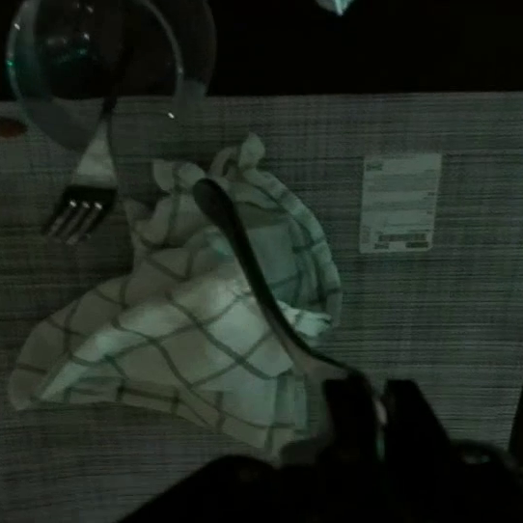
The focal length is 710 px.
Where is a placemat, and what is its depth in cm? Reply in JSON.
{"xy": [29, 476], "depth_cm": 53.3}
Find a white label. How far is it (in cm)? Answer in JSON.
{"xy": [402, 175], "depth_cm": 41.5}
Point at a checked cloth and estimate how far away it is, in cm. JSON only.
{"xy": [162, 345], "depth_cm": 40.6}
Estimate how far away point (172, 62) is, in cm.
37.7
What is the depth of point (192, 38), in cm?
36.3
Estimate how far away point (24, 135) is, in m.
0.406
